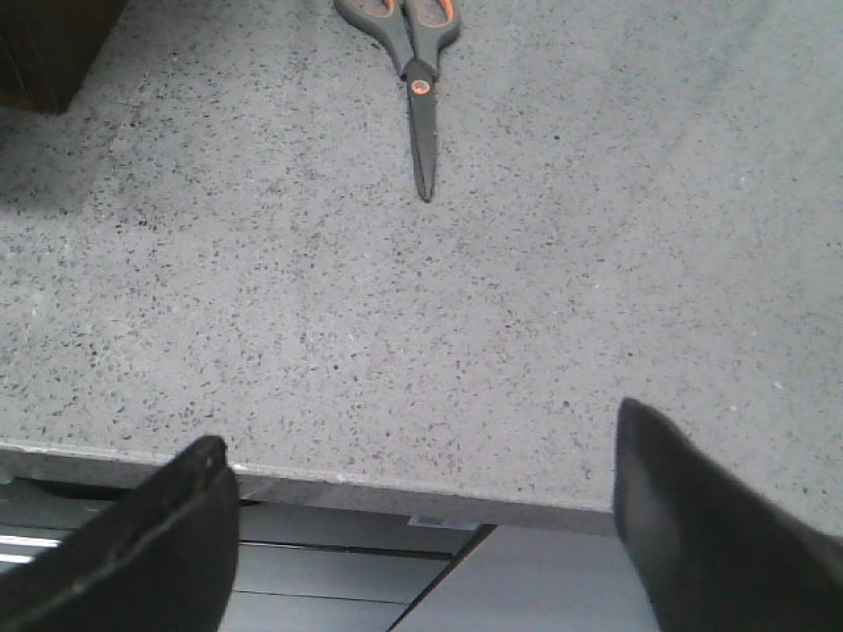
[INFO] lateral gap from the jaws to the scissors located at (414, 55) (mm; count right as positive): -7
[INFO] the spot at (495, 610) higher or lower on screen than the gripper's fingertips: lower
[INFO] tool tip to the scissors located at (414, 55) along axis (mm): 323
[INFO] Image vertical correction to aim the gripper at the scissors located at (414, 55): up
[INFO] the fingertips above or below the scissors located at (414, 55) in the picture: below
